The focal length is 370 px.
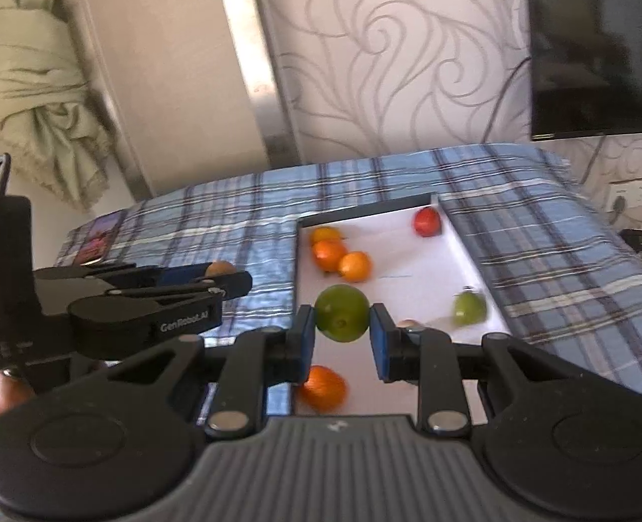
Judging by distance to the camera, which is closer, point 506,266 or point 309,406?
point 309,406

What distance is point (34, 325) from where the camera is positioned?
12.5cm

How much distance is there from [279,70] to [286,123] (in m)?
0.103

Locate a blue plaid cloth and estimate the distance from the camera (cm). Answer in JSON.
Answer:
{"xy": [213, 225], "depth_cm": 55.6}

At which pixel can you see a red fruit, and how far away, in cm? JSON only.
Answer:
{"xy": [427, 221], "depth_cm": 41.3}

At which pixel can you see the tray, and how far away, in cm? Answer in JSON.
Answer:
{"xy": [394, 244], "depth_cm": 42.6}

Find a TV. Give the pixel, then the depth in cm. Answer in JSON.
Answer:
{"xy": [630, 18], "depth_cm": 39.4}

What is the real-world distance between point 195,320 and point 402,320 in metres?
0.214

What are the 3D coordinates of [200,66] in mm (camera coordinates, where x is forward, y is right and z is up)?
(582, -223, 343)

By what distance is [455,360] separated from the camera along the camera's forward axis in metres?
0.078

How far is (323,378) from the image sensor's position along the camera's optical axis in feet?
0.869

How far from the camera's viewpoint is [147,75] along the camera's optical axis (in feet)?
1.939

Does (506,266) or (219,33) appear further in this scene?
(219,33)

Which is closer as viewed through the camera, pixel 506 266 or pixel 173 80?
pixel 506 266

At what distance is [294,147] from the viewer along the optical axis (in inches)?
26.83

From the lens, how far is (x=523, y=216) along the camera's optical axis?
417 millimetres

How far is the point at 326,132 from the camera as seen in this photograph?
0.707 metres

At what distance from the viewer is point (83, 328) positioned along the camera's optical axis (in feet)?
0.463

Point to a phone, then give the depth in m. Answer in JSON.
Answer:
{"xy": [99, 240], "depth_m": 0.600}

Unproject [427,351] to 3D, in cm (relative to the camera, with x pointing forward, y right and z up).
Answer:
(8.5, 2.5, -2.2)

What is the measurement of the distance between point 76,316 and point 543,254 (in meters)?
0.418

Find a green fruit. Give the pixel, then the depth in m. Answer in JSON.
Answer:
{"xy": [469, 308], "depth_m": 0.304}

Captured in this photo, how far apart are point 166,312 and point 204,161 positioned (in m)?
0.606
